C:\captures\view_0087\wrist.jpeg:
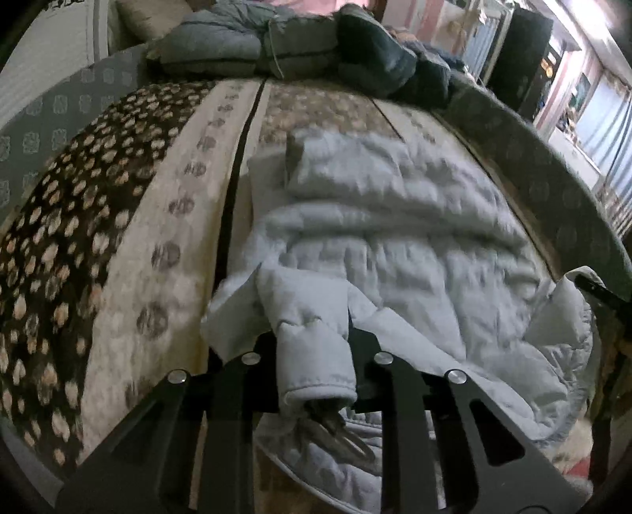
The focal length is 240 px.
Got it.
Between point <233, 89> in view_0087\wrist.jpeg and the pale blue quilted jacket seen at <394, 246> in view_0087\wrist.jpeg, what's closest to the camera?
It looks like the pale blue quilted jacket seen at <394, 246> in view_0087\wrist.jpeg is nearer.
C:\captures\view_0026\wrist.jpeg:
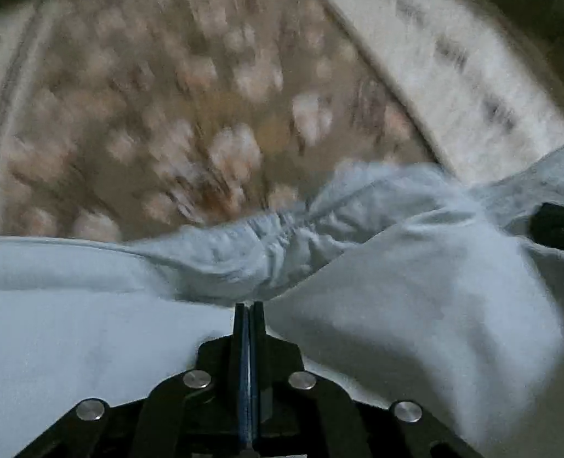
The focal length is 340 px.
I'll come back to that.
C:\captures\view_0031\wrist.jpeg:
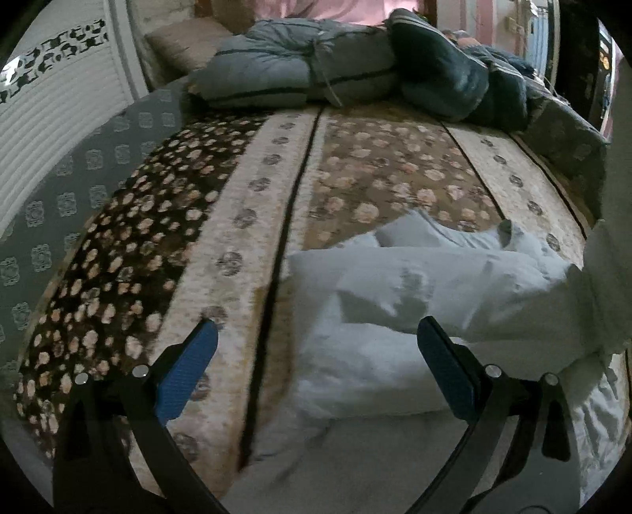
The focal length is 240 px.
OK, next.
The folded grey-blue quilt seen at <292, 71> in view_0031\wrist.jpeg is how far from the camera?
I'd say 72.2cm.
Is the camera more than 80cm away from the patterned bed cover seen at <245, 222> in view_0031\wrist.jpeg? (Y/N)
N.
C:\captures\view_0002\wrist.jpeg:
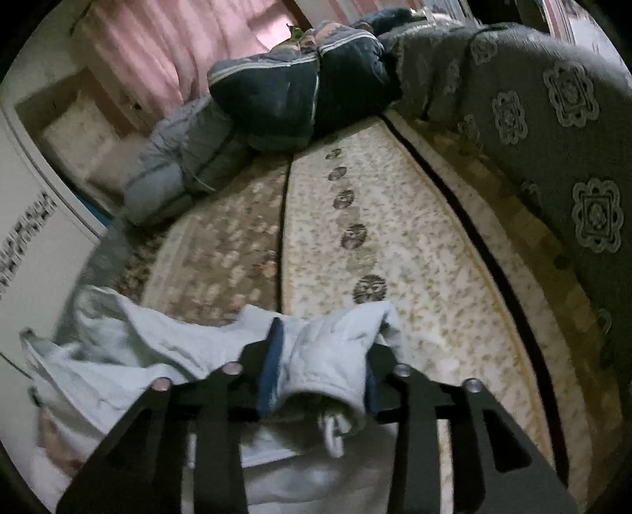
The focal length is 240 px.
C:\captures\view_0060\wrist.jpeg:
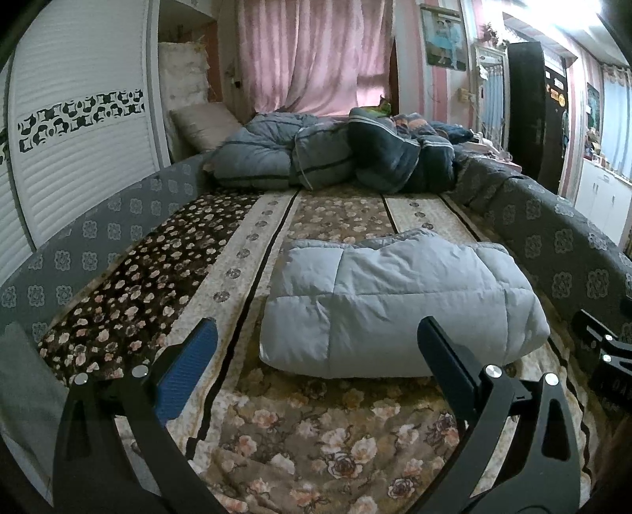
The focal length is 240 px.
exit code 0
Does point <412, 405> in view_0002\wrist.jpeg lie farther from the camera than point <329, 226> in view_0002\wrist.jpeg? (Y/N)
N.
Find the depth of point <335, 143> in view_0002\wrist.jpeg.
I'd say 63.6cm.
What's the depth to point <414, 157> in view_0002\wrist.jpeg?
It's 41.2cm away.
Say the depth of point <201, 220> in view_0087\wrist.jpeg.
33.6cm or so.
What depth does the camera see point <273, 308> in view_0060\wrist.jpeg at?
The camera is 41.9cm from point <273, 308> in view_0060\wrist.jpeg.
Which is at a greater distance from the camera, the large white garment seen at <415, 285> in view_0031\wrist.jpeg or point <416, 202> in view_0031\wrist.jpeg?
I'd go with point <416, 202> in view_0031\wrist.jpeg.
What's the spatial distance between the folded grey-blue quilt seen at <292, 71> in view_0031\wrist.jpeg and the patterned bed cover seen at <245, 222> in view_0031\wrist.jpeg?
About 67.1cm apart.
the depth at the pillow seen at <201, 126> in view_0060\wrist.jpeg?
About 154.6cm.
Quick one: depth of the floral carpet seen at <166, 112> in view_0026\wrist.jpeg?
Maybe 27.1cm.
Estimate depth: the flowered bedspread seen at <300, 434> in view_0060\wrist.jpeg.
Its depth is about 30.3cm.
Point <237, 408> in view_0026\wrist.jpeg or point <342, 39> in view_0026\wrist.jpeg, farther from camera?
I'd go with point <342, 39> in view_0026\wrist.jpeg.
